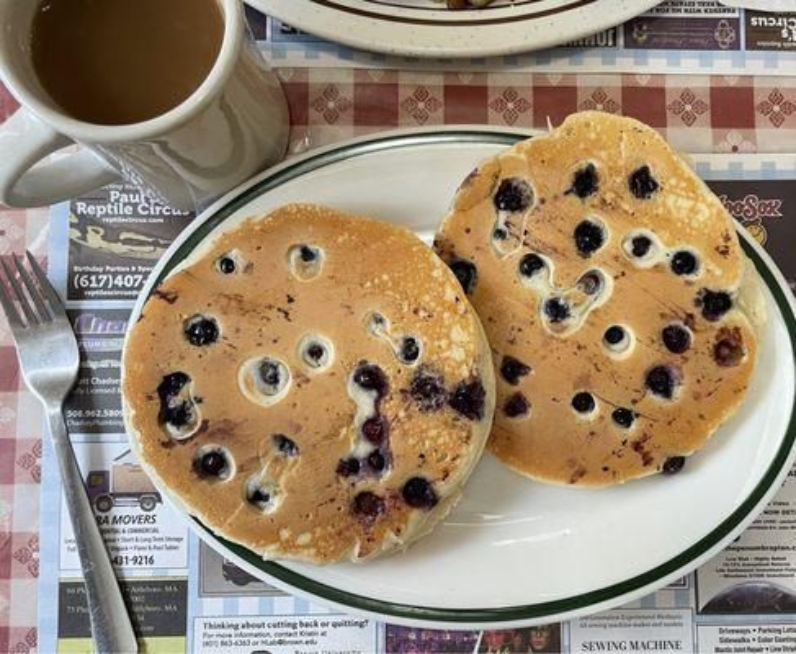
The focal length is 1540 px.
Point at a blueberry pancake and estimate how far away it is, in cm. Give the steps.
Position in the image: (309, 385)
Edges: (126, 349), (489, 424)
Span in pixels = sqrt((489 - 126)^2 + (424 - 349)^2) = 371 px
Actual span: about 15.0 cm
Distance = focal length * actual span / span in pixels = 1540 * 15.0 / 371 = 62.3 cm
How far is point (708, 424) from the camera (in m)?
0.640
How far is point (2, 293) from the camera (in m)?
0.692
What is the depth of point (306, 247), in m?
0.634
